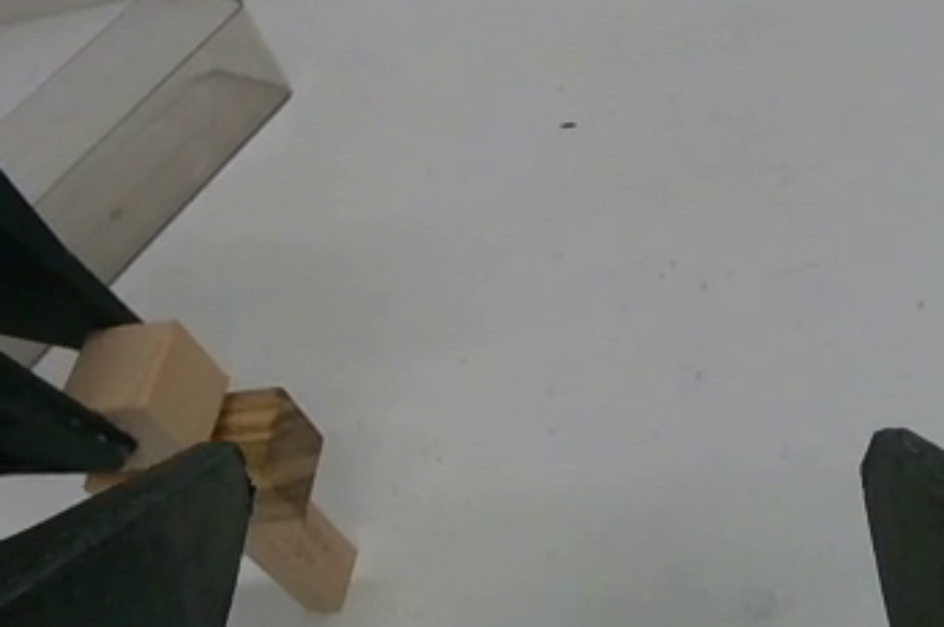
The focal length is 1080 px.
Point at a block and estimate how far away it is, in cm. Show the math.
Position in the image: (145, 377)
Edge pixels: (107, 418), (201, 347)
Size in the image = sqrt((201 - 107)^2 + (418 - 347)^2) = 118 px
Real size ≈ 3.3 cm
Depth = focal length * real size / size in the image = 1080 * 3.3 / 118 = 30.2 cm
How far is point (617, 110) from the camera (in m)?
0.52
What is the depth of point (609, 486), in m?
0.39
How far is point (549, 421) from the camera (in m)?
0.41
